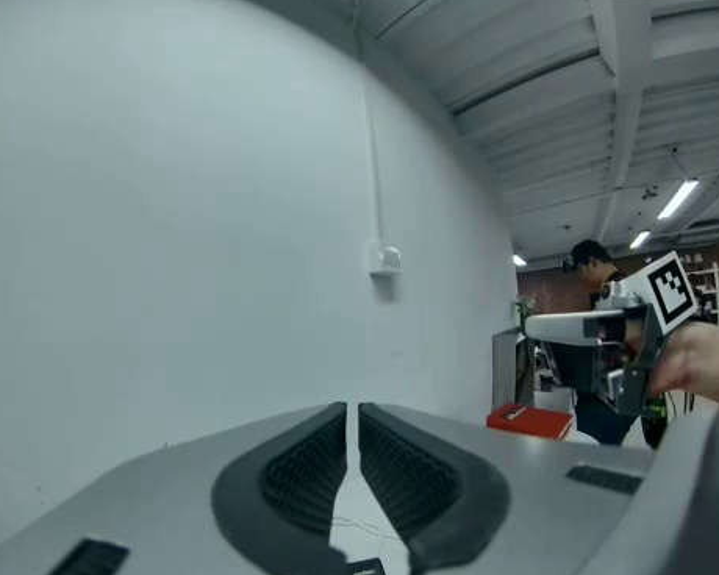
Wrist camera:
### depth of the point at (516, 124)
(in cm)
It's roughly 149.1 cm from the lens.

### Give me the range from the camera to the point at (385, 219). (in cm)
70.6 cm, roughly.

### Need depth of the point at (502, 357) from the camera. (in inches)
Depth: 49.7 in.

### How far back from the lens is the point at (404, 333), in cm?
Its depth is about 70.5 cm.

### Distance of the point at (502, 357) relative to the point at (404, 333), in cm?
The distance is about 94.7 cm.

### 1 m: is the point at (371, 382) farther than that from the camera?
No.

